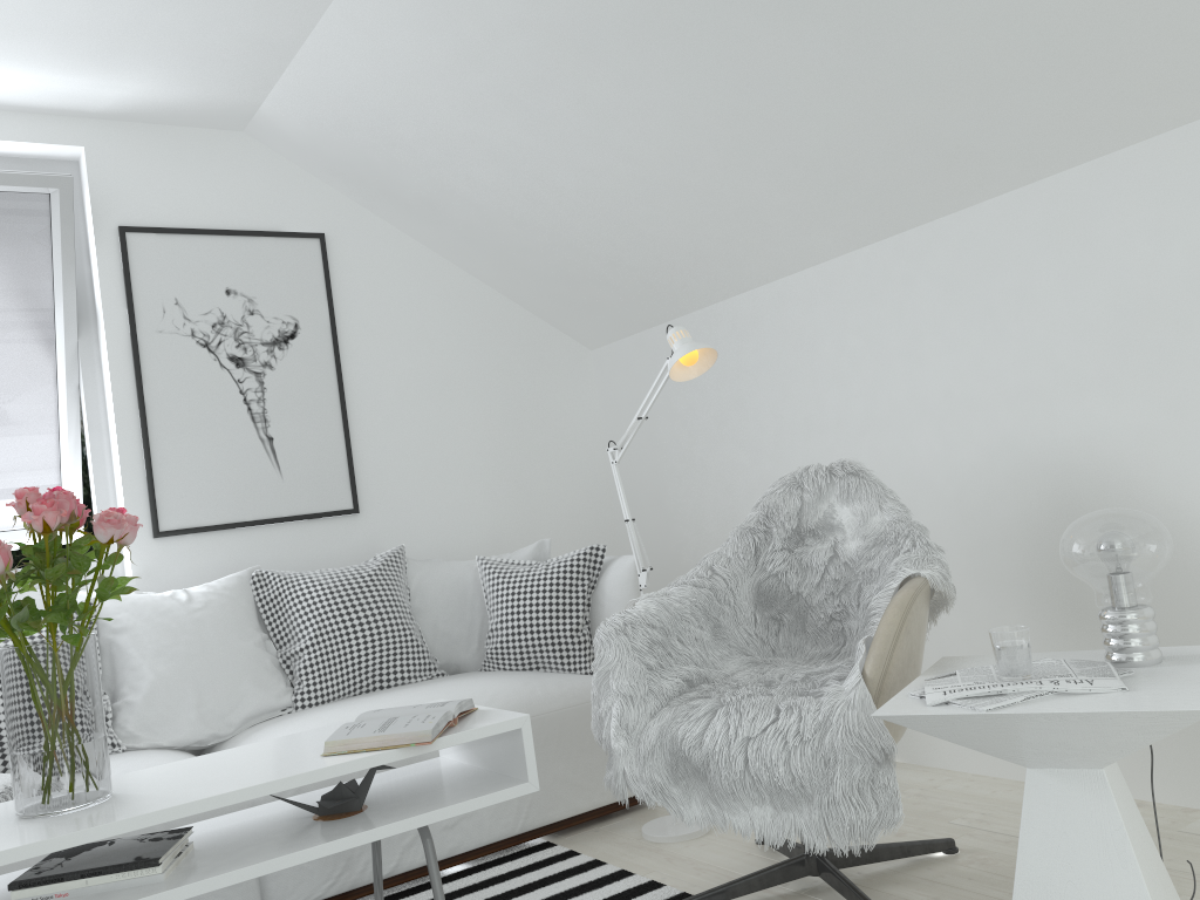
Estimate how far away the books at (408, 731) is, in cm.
221.2
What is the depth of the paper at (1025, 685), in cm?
180.0
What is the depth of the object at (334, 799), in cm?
215.6
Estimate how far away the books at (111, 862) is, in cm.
192.9
